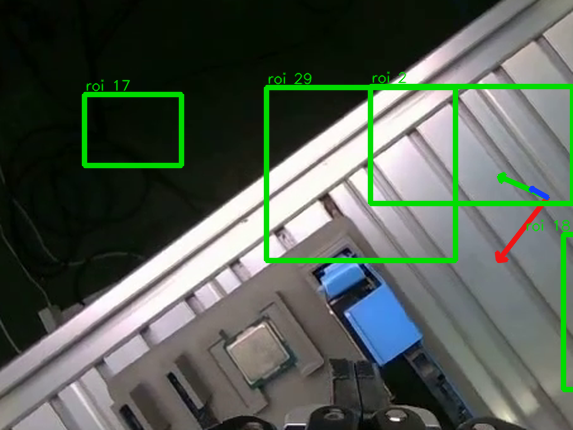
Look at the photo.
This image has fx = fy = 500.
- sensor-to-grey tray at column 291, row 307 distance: 353mm
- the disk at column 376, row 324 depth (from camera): 201mm
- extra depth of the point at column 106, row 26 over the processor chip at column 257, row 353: 899mm
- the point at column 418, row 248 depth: 357mm
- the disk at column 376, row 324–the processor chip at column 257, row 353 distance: 161mm
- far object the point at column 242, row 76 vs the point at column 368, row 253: the point at column 242, row 76
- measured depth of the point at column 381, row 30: 1199mm
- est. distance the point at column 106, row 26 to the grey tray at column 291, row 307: 1129mm
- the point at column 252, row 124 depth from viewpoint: 1215mm
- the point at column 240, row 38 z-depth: 1220mm
